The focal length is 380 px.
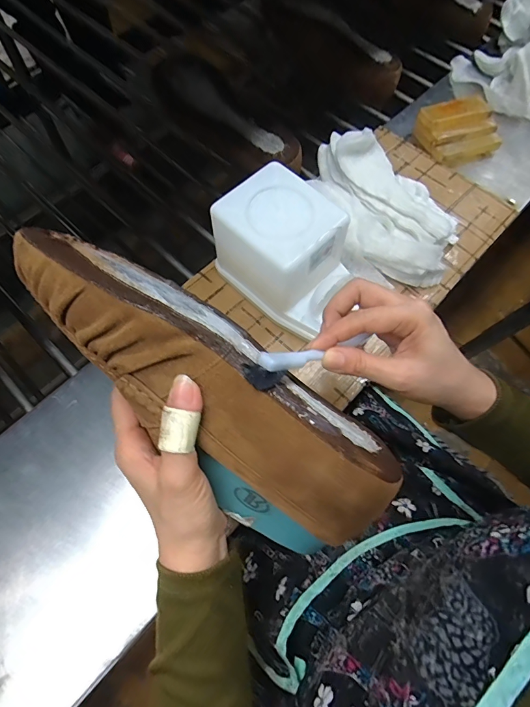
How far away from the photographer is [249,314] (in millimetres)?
442

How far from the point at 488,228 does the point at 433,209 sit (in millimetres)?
86

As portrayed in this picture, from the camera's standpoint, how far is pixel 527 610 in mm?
171

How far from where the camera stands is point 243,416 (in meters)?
0.23

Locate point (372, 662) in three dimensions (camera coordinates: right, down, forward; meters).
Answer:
(0.052, 0.149, 0.184)

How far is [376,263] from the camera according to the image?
0.45 m

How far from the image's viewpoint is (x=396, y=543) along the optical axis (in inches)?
13.34

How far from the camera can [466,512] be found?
374 mm

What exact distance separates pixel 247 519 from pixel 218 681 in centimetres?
9.3

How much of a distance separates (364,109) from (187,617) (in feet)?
2.50

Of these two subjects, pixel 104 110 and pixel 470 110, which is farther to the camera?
pixel 104 110

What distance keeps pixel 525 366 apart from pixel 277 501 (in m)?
1.34

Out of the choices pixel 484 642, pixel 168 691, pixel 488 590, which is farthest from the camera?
pixel 168 691

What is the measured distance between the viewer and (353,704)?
175 mm

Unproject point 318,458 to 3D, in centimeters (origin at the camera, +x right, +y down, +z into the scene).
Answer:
(3.1, 6.1, 22.2)

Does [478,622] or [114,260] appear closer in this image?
[478,622]

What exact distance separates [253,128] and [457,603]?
1.961ft

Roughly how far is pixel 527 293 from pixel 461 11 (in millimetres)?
1039

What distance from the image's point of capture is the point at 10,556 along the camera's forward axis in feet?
1.15

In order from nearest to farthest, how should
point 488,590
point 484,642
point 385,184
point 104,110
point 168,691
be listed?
point 484,642, point 488,590, point 168,691, point 385,184, point 104,110

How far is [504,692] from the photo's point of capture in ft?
0.49

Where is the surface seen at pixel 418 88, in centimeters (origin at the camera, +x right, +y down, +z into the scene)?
(28.7, -49.6, 71.4)

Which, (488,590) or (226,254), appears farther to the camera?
(226,254)
